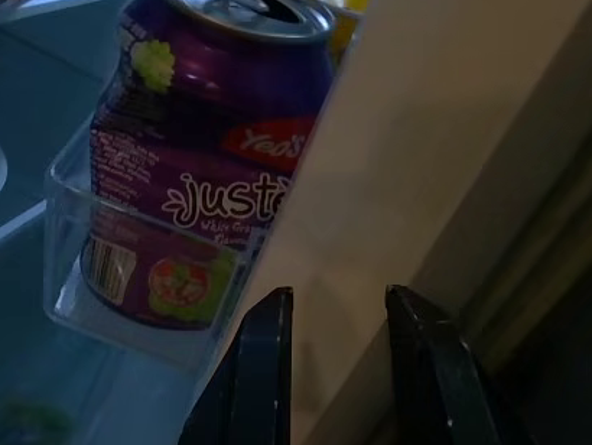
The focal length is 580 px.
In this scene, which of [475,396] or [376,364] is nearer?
[475,396]

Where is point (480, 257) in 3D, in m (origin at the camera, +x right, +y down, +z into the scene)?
(0.032, 0.006, 0.099)

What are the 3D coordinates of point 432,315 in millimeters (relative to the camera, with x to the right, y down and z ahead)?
(22, 15, 93)

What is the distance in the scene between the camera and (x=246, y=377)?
0.256 ft

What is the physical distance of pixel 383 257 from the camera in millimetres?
111

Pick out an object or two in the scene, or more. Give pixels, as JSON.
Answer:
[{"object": "purple juice can", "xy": [202, 152]}, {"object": "clear door bin", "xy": [111, 312]}]

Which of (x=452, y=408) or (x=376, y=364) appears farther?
(x=376, y=364)

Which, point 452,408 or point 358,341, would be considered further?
point 358,341

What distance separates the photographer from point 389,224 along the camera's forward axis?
0.361 ft

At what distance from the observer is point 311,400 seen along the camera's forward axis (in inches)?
4.86

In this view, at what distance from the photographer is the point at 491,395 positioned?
0.254 feet

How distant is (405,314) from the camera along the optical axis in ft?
0.318

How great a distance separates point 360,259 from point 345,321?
13mm

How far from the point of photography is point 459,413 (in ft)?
0.237

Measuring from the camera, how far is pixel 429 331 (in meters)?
0.088

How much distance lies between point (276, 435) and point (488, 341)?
0.148 feet
